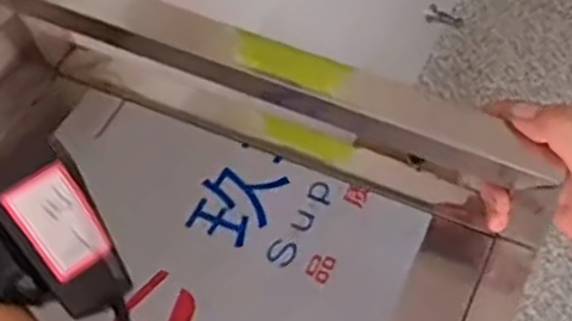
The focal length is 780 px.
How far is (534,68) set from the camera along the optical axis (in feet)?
5.474

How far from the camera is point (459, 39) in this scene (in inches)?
65.93

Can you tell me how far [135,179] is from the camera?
71.1 centimetres

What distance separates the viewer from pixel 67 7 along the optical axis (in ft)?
1.486

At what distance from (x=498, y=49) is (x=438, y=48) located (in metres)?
0.143

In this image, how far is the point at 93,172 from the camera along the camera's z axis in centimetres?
69.6

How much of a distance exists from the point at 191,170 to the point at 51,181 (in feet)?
1.335

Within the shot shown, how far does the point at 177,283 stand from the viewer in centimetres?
71.9

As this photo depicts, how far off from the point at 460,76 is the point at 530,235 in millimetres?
1303

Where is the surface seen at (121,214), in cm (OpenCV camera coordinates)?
(-13.8, 4.5, 70.5)

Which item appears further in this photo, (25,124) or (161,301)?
(161,301)

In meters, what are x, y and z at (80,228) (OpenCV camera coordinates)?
(-0.077, 0.026, 0.316)

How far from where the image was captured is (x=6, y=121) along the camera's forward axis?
53.2 cm

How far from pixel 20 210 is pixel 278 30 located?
62.7 centimetres

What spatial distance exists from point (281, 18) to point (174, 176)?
280 mm

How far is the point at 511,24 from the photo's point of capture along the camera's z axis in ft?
5.656

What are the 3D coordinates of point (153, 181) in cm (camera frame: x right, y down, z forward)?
(-11.3, 1.8, 71.7)

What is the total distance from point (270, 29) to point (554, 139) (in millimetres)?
573

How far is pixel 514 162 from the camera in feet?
1.223
